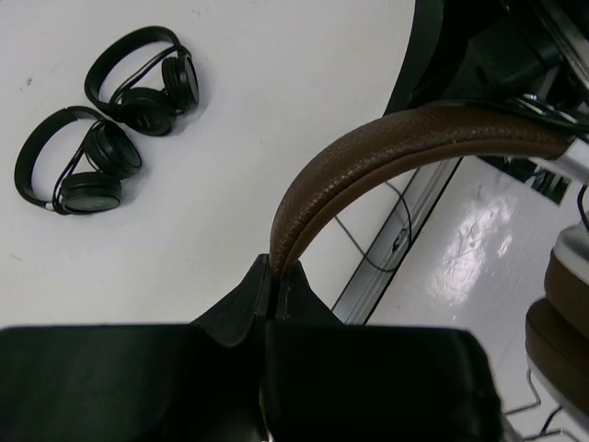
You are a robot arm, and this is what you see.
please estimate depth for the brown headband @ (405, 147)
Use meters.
Around 0.102m.

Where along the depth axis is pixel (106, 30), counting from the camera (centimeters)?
About 54.8cm.

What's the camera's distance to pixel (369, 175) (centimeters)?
Maybe 10.4cm.

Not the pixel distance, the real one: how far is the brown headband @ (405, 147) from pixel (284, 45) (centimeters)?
It's about 49.1cm.

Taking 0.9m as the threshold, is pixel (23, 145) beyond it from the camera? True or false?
False

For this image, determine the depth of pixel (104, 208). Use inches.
I'd say 18.4in.

